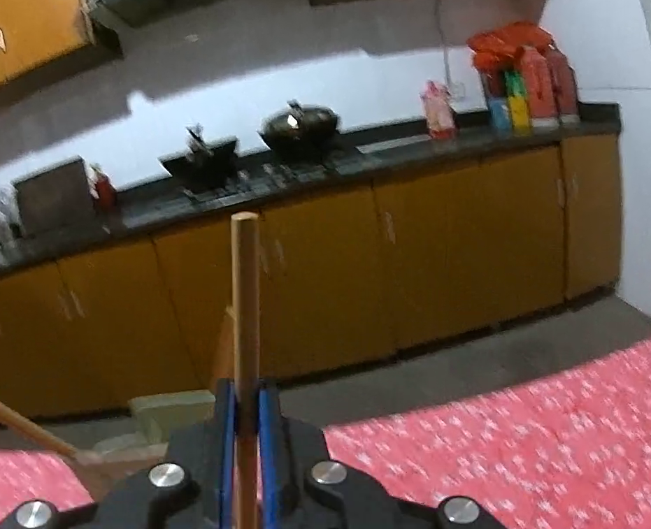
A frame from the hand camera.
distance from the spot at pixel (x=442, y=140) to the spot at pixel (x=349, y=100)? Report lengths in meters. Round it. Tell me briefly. Roughly 0.5 m in a straight line.
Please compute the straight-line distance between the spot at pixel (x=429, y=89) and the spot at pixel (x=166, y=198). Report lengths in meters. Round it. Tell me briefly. That's roughly 1.3 m.
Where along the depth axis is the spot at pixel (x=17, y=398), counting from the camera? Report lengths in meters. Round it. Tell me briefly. Roughly 1.5 m from the viewpoint.
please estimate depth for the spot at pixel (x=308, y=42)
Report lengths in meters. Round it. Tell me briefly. The camera is 1.8 m from the spot at pixel (x=308, y=42).
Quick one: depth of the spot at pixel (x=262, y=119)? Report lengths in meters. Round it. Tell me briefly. 1.8 m from the camera.
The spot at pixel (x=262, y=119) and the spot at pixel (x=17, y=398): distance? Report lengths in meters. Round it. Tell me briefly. Estimated: 1.7 m.
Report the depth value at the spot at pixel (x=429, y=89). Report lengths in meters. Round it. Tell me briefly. 1.8 m or so.
